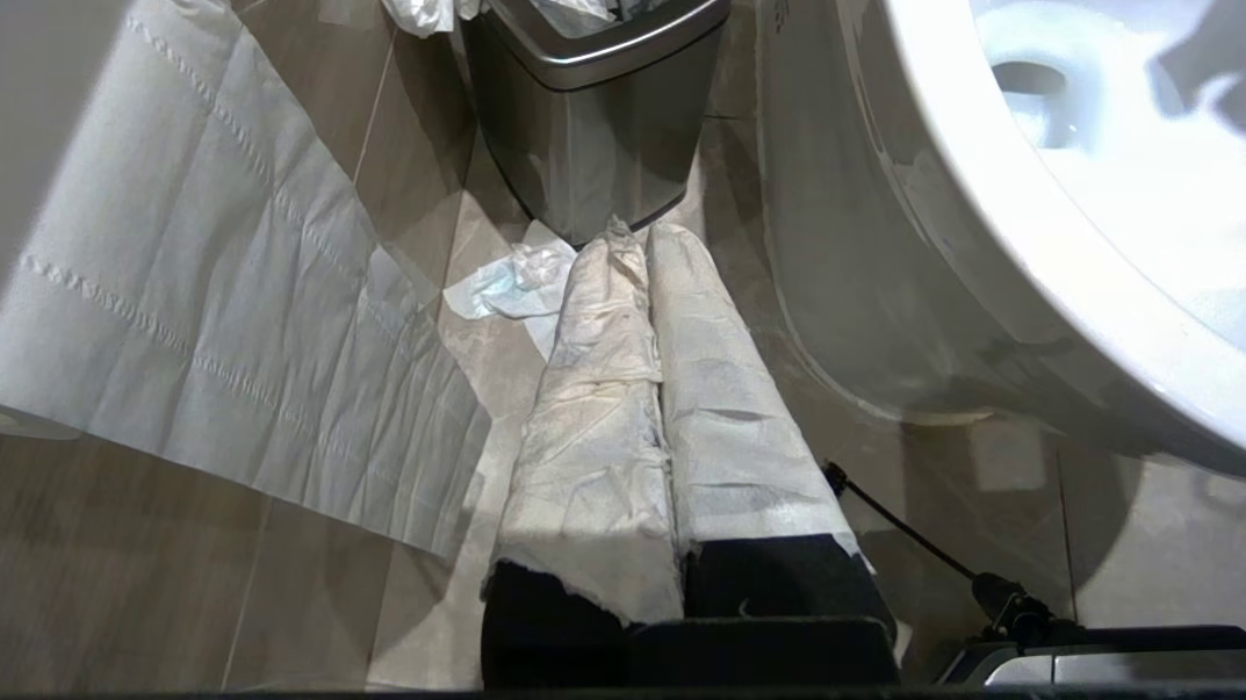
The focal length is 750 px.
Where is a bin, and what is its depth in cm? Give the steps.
Pixel: (591, 86)
Edges: (467, 64), (723, 24)
Apparent span = √((723 - 467)² + (64 - 24)²) = 259 px
Actual span ≈ 21.6 cm
Depth = focal length · actual span / apparent span = 750 · 21.6 / 259 = 62.5 cm
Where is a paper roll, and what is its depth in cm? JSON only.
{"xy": [110, 272], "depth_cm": 15.2}
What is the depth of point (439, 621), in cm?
67.1
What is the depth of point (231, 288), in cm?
19.6
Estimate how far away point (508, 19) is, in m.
0.563
